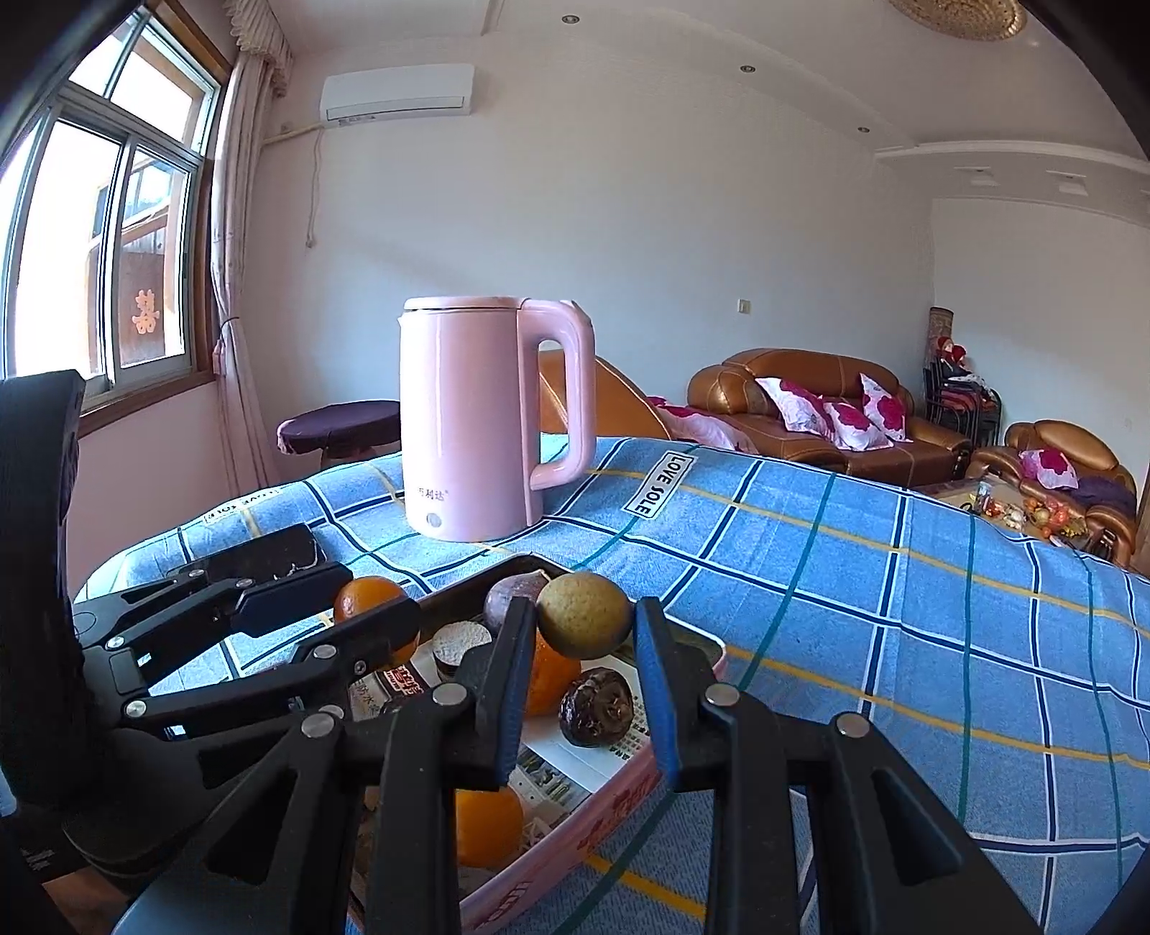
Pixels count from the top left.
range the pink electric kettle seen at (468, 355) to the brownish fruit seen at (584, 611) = 0.281 meters
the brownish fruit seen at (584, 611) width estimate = 0.026 meters
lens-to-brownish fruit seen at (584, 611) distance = 0.114 meters
